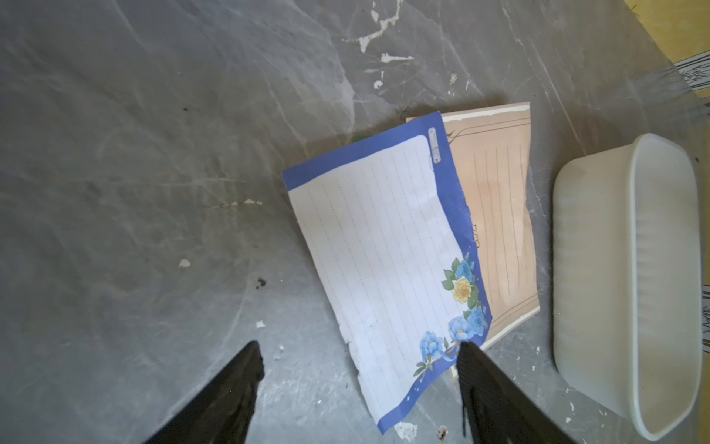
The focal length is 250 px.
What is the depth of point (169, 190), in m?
0.121
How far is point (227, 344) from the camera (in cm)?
13.0
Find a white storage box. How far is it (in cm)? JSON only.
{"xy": [627, 332], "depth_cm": 19.8}
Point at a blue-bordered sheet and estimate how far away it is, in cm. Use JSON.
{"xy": [378, 201], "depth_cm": 16.7}
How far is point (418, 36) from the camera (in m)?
0.190
